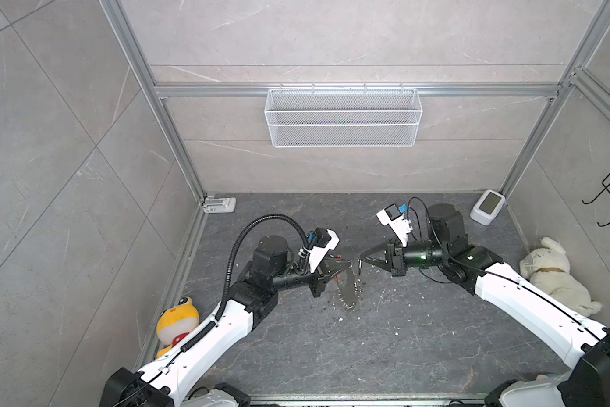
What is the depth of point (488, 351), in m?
0.86
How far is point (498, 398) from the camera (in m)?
0.65
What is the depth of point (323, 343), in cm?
87.1
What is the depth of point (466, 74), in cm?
92.0
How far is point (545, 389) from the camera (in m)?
0.53
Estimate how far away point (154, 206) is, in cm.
97.5
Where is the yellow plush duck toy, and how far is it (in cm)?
(175, 322), 83.1 cm
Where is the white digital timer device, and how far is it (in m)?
(484, 211), 1.125 m
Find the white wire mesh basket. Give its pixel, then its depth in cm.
(308, 121), 90.4 cm
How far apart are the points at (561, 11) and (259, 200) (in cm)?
105.0
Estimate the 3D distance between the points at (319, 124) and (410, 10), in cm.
35.8
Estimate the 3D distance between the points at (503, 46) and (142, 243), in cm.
114.0
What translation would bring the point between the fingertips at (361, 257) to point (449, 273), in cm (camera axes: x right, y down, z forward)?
15.6, 1.6, -12.5
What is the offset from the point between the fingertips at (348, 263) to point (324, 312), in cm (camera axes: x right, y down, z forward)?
-6.3, 16.7, 19.1
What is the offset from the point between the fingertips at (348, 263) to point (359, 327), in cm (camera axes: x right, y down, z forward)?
3.7, 20.3, 16.1
